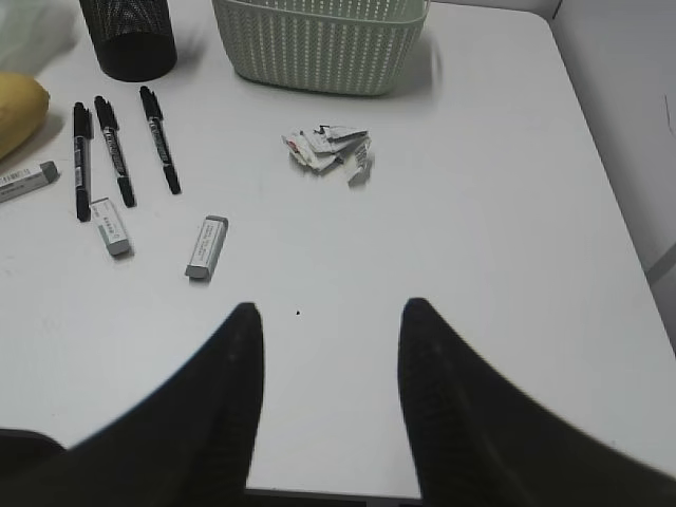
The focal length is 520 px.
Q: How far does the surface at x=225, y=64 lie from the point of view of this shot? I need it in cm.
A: Around 53.3 centimeters.
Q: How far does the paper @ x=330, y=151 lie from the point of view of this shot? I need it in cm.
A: Around 45.2 centimeters.
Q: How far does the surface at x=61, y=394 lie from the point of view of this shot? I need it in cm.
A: Around 31.8 centimeters.
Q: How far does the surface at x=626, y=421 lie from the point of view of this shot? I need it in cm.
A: Around 33.7 centimeters.
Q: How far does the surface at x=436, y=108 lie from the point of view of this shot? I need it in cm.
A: Around 51.9 centimeters.
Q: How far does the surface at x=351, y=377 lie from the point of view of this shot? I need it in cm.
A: Around 33.9 centimeters.
